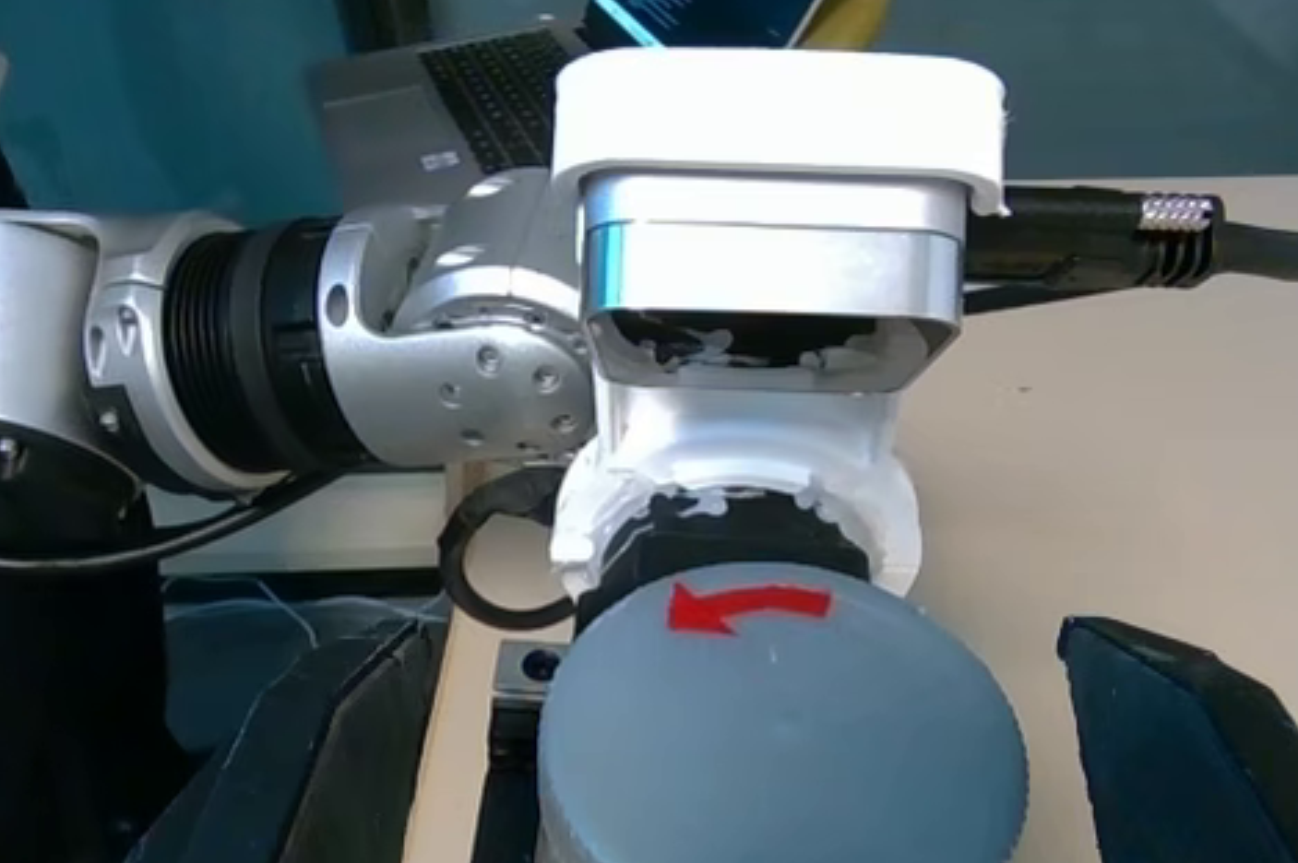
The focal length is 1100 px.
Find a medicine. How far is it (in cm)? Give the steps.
Location: (781, 762)
Edges: (543, 839), (1017, 839)
Size in the image = 1017 - 543 = 474 px
Real size ≈ 4.6 cm
Depth = focal length × real size / size in the image = 1100 × 4.6 / 474 = 10.7 cm
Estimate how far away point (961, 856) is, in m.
0.104
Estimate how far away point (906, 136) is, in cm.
11.2
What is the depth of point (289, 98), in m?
1.016
